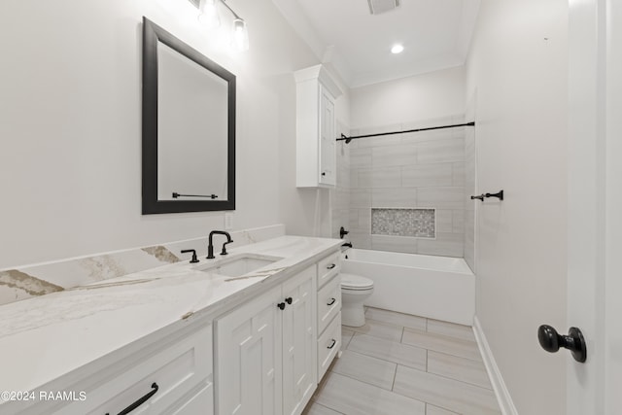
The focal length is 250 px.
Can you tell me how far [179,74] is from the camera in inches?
48.4

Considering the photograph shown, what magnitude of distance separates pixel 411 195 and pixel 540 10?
240 cm

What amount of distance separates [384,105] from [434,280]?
7.71ft

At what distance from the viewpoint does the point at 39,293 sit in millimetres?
791

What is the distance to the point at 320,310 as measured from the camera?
1.48 meters

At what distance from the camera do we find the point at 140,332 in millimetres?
542

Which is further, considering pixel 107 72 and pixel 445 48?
pixel 445 48

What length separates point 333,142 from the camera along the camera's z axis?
2.54 metres

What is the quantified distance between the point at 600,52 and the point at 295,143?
1.96 meters

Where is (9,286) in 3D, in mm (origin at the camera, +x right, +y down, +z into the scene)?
(-895, 233, 734)

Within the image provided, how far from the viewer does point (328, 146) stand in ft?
7.84

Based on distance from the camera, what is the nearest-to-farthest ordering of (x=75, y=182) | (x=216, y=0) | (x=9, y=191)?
(x=9, y=191), (x=75, y=182), (x=216, y=0)

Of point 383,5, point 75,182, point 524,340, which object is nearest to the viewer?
point 75,182

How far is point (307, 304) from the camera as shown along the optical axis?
1314 mm

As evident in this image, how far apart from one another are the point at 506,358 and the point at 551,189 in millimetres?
1072

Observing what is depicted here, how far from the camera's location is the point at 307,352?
132cm

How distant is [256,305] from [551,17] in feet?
5.06

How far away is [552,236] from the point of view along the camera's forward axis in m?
0.90

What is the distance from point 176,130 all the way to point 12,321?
901mm

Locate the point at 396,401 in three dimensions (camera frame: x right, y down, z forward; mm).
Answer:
(500, 1143, 1456)

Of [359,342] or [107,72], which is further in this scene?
[359,342]

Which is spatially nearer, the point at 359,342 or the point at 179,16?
the point at 179,16

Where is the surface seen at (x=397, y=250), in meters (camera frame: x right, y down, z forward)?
(1.18, 0.58, 3.36)
